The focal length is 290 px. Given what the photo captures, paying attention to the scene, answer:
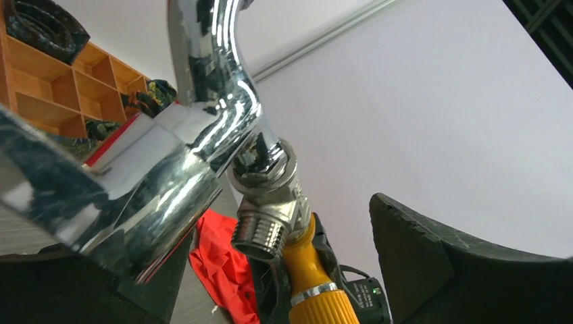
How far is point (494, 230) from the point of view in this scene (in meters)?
0.707

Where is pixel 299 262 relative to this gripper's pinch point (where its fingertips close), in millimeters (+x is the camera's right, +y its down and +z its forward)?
(10, 38, 17)

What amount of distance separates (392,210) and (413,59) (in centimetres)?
84.0

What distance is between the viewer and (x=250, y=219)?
4.07 inches

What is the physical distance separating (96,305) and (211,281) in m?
0.547

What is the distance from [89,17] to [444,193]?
0.877 meters

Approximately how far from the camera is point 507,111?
74.1cm

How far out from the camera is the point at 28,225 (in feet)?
1.071

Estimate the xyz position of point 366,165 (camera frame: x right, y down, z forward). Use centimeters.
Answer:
(22.4, 0.5, 81.3)

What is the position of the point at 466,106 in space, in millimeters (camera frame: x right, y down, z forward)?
(479, -151, 769)

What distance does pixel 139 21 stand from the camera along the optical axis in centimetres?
59.0

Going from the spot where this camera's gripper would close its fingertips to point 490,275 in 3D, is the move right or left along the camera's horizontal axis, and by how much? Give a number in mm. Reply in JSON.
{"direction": "right", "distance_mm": 45}

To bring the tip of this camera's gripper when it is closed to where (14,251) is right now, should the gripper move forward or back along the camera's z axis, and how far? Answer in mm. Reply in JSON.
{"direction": "forward", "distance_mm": 153}

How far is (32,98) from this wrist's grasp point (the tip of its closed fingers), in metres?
0.382

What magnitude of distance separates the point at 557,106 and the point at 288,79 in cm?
70.5

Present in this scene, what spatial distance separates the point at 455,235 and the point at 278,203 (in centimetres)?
5.8

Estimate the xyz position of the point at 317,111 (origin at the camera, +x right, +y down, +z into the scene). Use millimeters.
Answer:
(93, -156, 875)

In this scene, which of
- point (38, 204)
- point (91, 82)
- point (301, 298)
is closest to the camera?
point (38, 204)

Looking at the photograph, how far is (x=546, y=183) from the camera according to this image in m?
0.694

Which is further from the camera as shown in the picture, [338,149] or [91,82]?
[338,149]

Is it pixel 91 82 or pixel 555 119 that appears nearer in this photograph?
pixel 91 82

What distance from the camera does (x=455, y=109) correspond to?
0.775 meters

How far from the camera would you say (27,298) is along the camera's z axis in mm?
55

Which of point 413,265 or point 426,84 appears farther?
point 426,84

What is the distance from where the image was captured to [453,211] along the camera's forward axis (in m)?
0.738

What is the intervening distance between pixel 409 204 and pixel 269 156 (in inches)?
29.94

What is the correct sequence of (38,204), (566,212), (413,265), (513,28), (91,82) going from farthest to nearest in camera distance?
1. (513,28)
2. (566,212)
3. (91,82)
4. (413,265)
5. (38,204)
